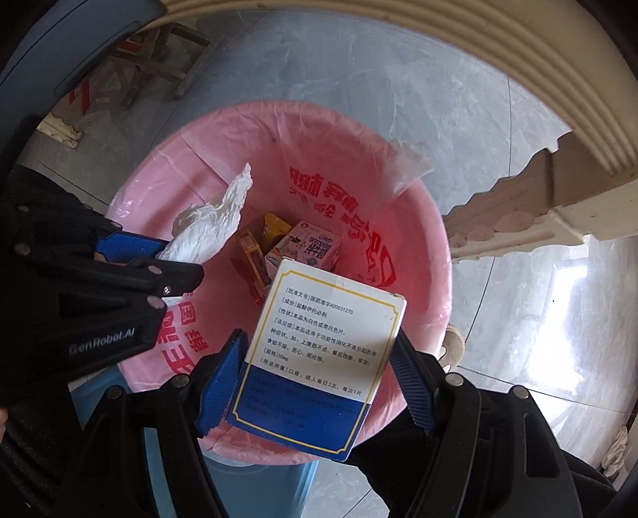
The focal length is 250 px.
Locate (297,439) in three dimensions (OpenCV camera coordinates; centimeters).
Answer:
(-0.9, 8.0, 8.8)

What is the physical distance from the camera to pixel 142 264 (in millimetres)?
92

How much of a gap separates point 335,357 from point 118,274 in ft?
0.30

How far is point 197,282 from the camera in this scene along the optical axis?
0.447ft

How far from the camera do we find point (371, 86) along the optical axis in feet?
1.45

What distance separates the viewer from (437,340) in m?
0.13

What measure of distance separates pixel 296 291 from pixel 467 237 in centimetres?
26.6

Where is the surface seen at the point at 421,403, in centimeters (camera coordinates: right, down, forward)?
(3.6, 5.0, 7.0)

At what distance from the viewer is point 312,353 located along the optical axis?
3.92 inches

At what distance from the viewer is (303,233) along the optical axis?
0.32 m

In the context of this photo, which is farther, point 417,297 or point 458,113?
point 458,113

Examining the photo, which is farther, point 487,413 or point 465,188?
point 465,188

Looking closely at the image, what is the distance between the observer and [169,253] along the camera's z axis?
0.12 m

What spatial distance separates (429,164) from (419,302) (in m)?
0.08

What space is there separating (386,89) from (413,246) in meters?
0.47

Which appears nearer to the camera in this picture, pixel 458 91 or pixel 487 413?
pixel 487 413

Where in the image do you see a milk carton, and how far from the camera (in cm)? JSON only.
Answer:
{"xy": [308, 246], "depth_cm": 30.8}

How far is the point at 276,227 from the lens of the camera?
33.6 centimetres

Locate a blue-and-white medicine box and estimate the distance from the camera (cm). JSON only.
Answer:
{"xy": [320, 355], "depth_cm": 9.9}
